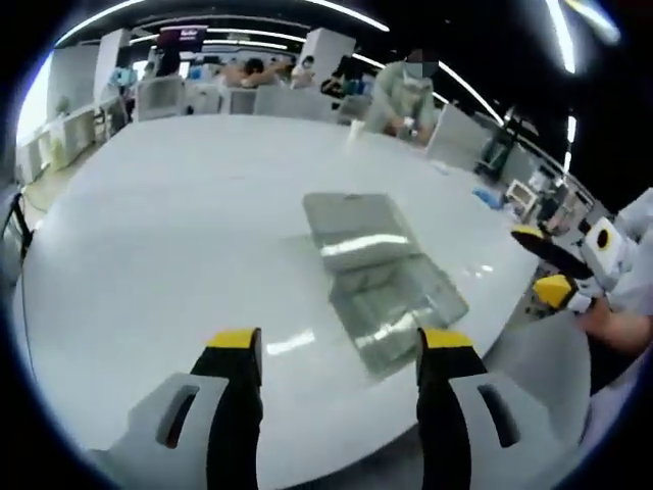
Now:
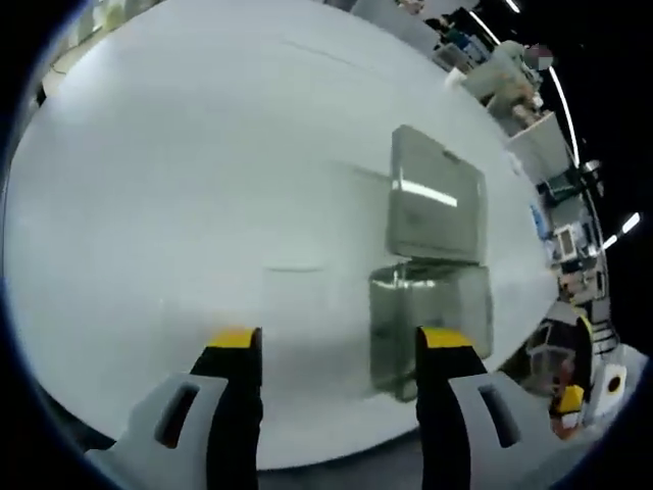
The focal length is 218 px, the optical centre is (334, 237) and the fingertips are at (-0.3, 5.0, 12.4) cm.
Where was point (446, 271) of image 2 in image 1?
[389, 268]
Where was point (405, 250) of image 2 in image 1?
[341, 267]
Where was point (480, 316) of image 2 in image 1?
[441, 289]
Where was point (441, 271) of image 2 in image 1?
[384, 269]
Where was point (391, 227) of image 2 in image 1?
[323, 258]
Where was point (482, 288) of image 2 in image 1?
[430, 268]
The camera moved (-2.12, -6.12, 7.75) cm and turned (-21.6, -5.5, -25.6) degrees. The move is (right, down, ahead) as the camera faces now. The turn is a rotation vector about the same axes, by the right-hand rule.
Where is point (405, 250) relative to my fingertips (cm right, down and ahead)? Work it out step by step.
Match in image 1: (341, 267)
Lens distortion: small
Corrected for the turn = (341, 267) rotated by (21.6, 5.5, 25.6) degrees = (366, 191)
Parallax in y = 191 − 250 = -59 px
Pixels from centre = 191 − 237 = -46 px
Depth = (focal length × move down − pixels from centre × move ahead) ÷ parallax = (218 × (-6.12) − (-46) × 7.75) ÷ (-59) = (-1334.16 − (-356.5)) ÷ (-59) = -977.66 ÷ (-59) = 16.6 cm
Right of the camera ≈ 5.6 cm
Down from the camera ≈ 1.0 cm
From the fingertips = (right, down, depth) − fingertips = (5.6, 1.0, 16.6) − (-0.3, 5.0, 12.4) = (5.9, -4.0, 4.2) cm
Between the fingers? no
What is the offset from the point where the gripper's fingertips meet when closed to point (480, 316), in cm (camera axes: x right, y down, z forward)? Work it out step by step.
Match in image 1: (441, 289)
Lens distortion: too large to triangulate
Estimated depth ≈ 21.5 cm
Right of the camera ≈ 18.2 cm
Down from the camera ≈ 9.9 cm
From the fingertips = (right, down, depth) − fingertips = (18.2, 9.9, 21.5) − (-0.3, 5.0, 12.4) = (18.5, 4.9, 9.1) cm
Between the fingers? no
